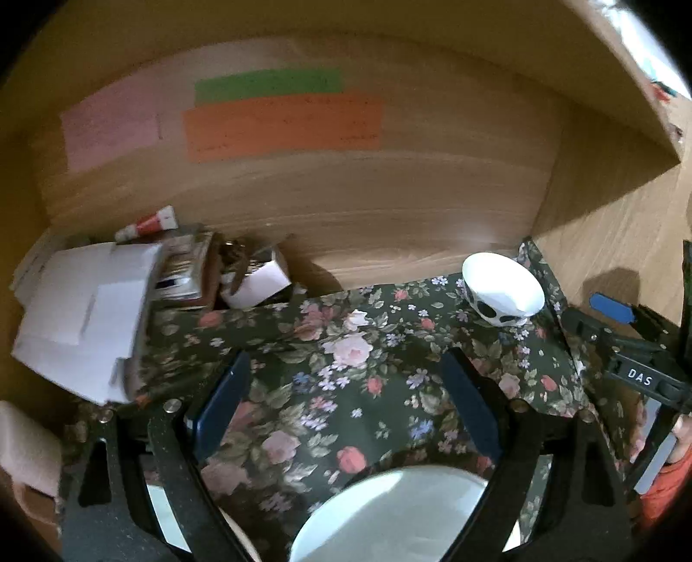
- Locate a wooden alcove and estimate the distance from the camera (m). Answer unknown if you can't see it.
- (389, 203), 0.322 m
